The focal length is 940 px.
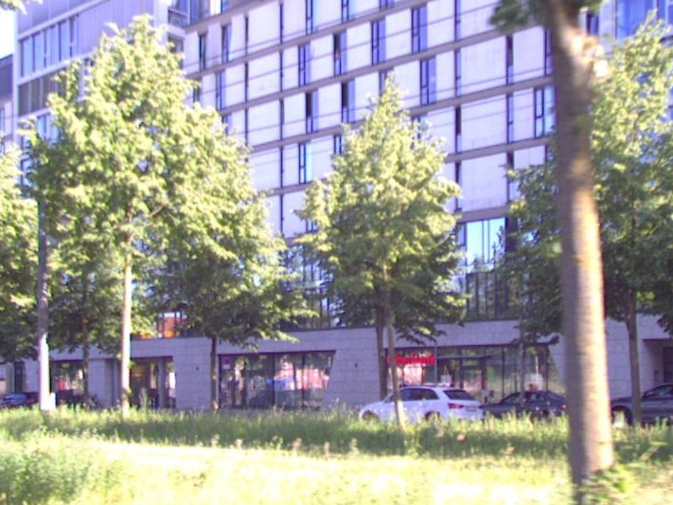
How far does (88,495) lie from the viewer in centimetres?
800

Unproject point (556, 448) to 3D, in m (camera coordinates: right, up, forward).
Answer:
(3.68, -3.18, 15.51)

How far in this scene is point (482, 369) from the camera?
4840cm

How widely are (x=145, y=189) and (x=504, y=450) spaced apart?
13049 millimetres

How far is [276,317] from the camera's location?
139 feet

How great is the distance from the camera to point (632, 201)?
91.8ft

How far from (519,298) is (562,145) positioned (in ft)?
90.0

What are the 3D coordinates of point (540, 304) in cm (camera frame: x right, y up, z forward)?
(681, -170, 3142)

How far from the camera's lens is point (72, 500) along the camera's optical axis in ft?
26.1

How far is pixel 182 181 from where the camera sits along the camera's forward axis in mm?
26728

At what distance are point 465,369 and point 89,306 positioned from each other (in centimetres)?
1979

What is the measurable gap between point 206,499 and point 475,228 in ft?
137

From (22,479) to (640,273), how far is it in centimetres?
2272

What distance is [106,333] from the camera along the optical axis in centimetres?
4796

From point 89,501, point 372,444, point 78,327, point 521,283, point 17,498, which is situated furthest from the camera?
point 78,327

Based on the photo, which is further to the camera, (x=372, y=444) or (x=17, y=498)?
(x=372, y=444)

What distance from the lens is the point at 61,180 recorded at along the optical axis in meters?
27.4

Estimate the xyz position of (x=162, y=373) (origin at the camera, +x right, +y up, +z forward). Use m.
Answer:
(-12.36, -8.35, 66.52)

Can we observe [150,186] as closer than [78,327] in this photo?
Yes

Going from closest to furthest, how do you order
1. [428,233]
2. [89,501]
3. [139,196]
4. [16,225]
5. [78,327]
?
[89,501] < [428,233] < [139,196] < [16,225] < [78,327]

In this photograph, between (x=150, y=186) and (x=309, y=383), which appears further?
(x=309, y=383)

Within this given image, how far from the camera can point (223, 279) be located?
3983 cm

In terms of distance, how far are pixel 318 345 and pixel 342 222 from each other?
71.3ft
